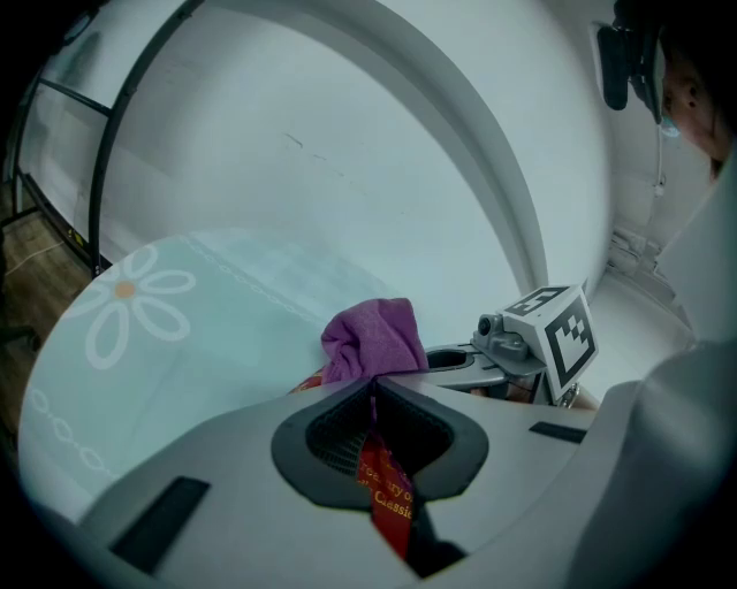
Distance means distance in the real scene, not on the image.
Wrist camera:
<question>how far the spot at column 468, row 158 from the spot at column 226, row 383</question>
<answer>89.8 centimetres</answer>
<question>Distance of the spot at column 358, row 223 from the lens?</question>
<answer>60.0 centimetres</answer>
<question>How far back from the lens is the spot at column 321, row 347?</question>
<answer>22.7 centimetres</answer>
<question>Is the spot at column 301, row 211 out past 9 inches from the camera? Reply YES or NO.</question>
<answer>YES</answer>
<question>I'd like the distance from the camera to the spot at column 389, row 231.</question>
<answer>64.0 centimetres</answer>
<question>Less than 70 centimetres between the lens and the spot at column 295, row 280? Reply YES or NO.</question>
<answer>YES</answer>
